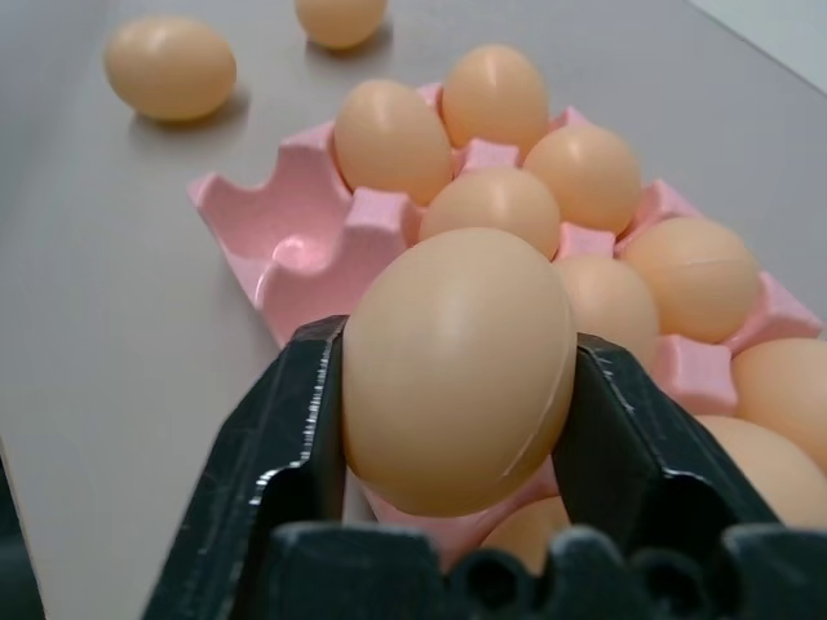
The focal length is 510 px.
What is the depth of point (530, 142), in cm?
19.0
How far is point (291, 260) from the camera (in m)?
0.18
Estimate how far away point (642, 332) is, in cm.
13.1
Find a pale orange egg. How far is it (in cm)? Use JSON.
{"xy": [459, 367], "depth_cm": 7.2}
